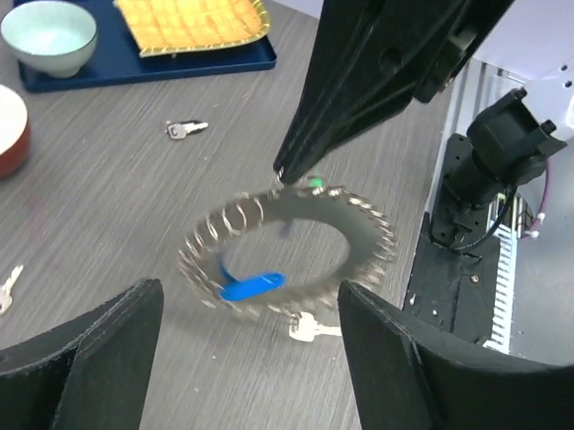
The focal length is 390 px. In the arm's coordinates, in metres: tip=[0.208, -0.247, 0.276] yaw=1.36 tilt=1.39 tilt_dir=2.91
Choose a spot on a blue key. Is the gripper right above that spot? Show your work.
Blue key: at (251, 286)
Where the gripper would land: (221, 387)
Error right in the image ~ 0.013 m
Error up in the image ~ 0.047 m
Image right, in the arm's axes = (cos(yaw), sin(yaw)) = (cos(1.36), sin(1.36)) = (0.209, 0.978)
Image up, in the arm's axes = (-sin(yaw), cos(yaw)) = (-0.978, 0.209)
Move = error right * image right + error up * image up = 0.013 * (0.209, 0.978) + 0.047 * (-0.978, 0.209) = (-0.043, 0.023) m
Goal = tip + move = (0.208, -0.247) + (-0.043, 0.023) = (0.165, -0.224) m
Length of the move = sqrt((-0.043)**2 + 0.023**2) = 0.049 m
Lined up (within 0.02 m)? 0.049 >= 0.02, so no
